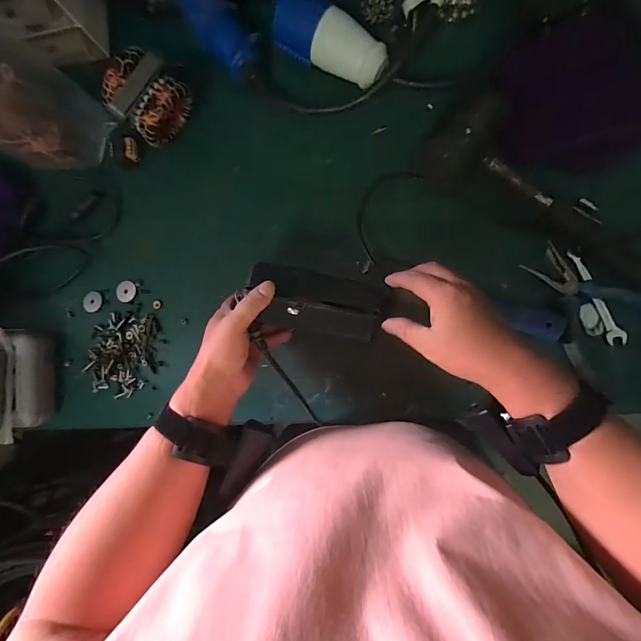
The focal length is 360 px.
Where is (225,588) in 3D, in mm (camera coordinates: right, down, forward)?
(-54, 153, 205)

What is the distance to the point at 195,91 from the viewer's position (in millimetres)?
471

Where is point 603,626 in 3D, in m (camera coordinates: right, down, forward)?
(0.150, 0.162, 0.189)

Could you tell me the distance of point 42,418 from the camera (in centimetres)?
47.4

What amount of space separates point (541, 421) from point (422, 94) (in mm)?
395

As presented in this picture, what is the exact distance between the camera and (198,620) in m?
0.188

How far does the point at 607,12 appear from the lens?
15.56 inches

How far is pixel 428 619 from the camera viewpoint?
0.181m

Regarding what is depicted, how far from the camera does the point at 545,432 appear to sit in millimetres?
261

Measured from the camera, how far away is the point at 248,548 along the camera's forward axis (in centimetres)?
23.2

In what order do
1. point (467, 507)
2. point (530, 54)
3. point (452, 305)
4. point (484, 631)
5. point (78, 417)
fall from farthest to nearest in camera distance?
point (78, 417) > point (530, 54) > point (452, 305) > point (467, 507) > point (484, 631)

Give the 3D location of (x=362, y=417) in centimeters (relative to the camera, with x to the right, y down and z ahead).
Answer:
(5.2, 12.1, 44.8)

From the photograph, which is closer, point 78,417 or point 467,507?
point 467,507

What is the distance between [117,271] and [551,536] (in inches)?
21.41

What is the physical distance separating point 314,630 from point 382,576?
51 mm

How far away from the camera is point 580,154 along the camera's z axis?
414 mm

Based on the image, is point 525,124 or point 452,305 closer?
point 452,305

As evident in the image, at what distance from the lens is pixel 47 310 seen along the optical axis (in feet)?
1.571

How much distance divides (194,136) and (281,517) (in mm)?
469

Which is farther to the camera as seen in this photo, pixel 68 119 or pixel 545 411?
pixel 68 119

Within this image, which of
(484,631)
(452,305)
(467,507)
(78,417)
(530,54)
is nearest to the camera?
(484,631)

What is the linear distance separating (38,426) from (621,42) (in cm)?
83.8

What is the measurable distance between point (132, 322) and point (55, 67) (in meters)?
0.336
